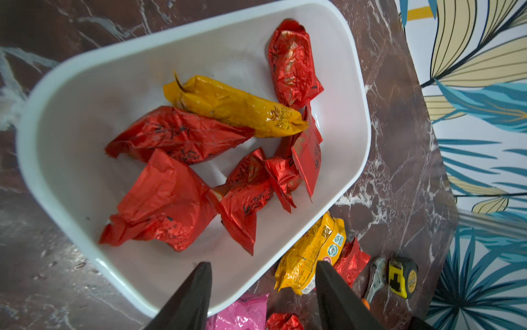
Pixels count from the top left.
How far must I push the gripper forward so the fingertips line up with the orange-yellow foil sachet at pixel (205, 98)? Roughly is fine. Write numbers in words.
six centimetres

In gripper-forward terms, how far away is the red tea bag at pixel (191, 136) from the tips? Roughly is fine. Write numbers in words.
six centimetres

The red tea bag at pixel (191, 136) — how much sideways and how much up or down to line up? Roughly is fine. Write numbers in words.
five centimetres to the left, five centimetres up

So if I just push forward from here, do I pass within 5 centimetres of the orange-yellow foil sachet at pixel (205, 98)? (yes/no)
no

